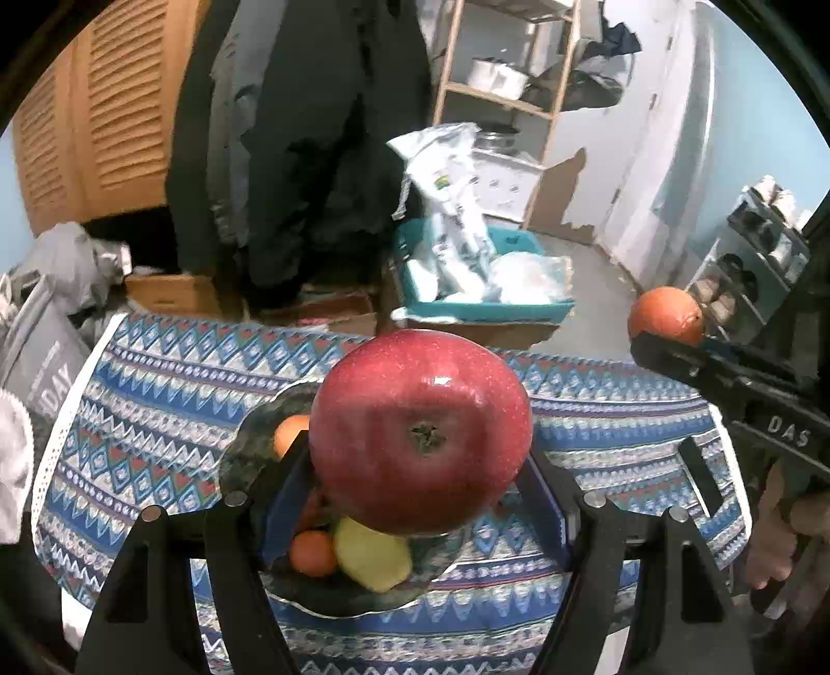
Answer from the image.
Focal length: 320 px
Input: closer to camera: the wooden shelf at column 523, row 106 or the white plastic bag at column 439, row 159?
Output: white plastic bag
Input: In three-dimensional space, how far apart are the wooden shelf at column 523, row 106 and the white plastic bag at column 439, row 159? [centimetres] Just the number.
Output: 35.4
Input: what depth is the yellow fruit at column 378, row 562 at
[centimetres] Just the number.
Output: 21.4
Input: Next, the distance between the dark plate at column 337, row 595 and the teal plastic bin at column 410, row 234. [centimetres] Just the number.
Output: 62.7
